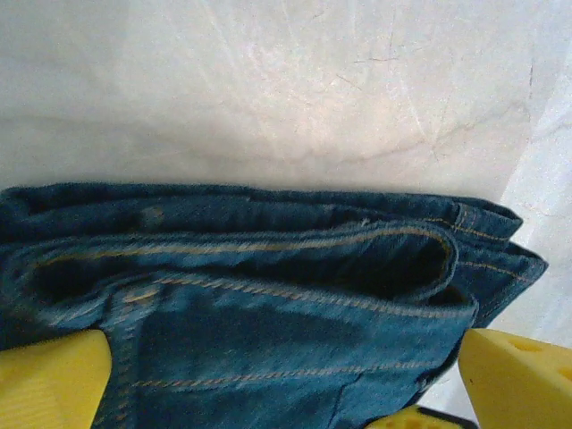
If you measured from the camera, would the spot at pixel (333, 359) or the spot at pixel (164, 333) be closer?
spot at pixel (164, 333)

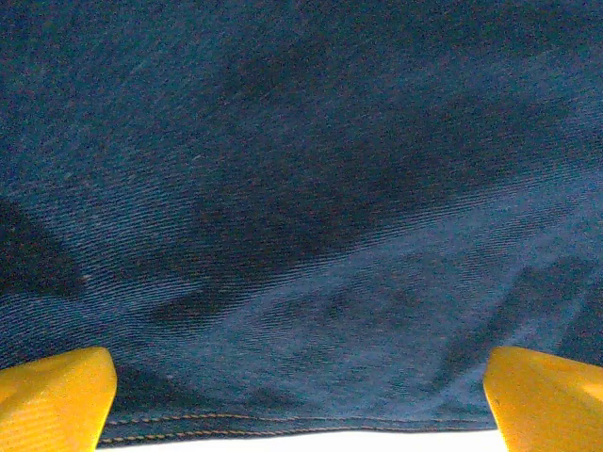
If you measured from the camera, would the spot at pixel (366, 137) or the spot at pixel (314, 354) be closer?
spot at pixel (366, 137)

